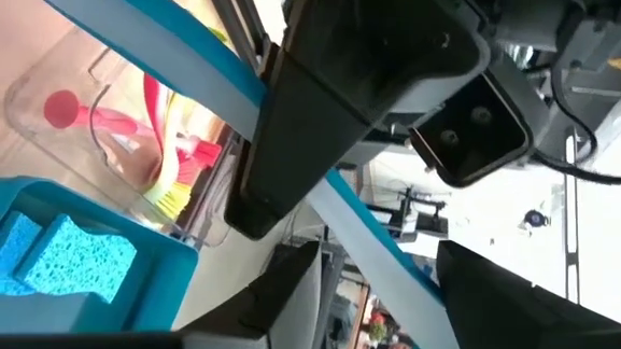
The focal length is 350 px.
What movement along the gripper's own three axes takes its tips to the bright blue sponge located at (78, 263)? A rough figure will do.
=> 280mm left / 128mm down / 197mm forward
